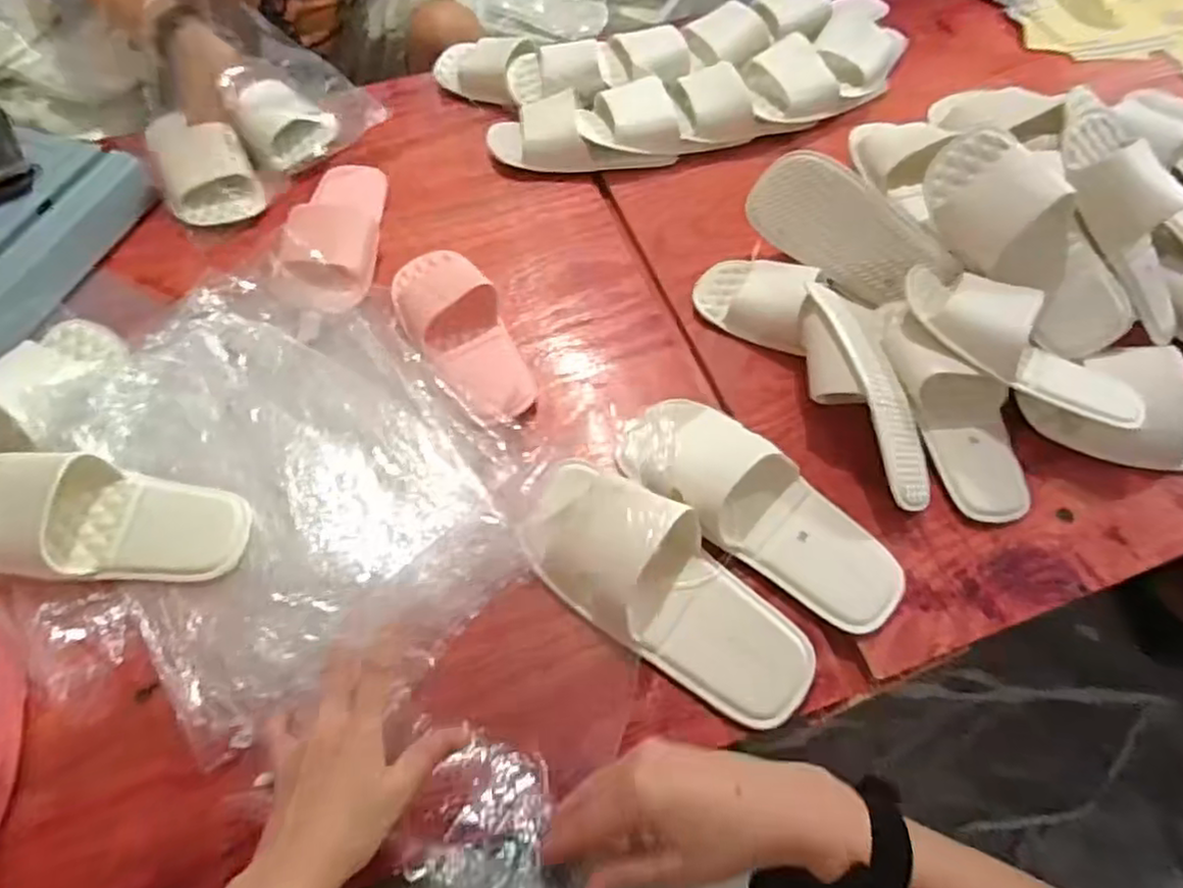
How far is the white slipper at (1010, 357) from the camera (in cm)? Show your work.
Edge pixels: (907, 273), (1146, 407)
Physical span across the line of sight: about 25.2 cm
Apparent span = sqrt((1146 - 907)^2 + (407 - 273)^2) = 274 px
Focal length: about 680 px
Distance from the camera = focal length * physical span / apparent span = 680 * 25.2 / 274 = 62.5 cm
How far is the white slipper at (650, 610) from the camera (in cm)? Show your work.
Edge pixels: (530, 492), (811, 687)
Physical span across the line of sight: about 28.4 cm
Apparent span = sqrt((811 - 530)^2 + (687 - 492)^2) = 342 px
Distance from the camera = focal length * physical span / apparent span = 680 * 28.4 / 342 = 56.5 cm
